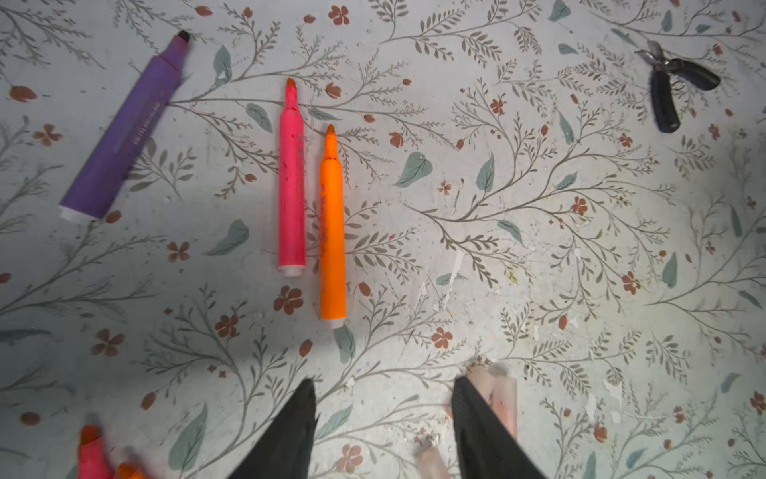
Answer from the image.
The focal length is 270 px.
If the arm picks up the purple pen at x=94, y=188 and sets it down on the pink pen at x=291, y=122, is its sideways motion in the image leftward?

no

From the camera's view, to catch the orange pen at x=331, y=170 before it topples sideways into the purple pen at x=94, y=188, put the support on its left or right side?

left

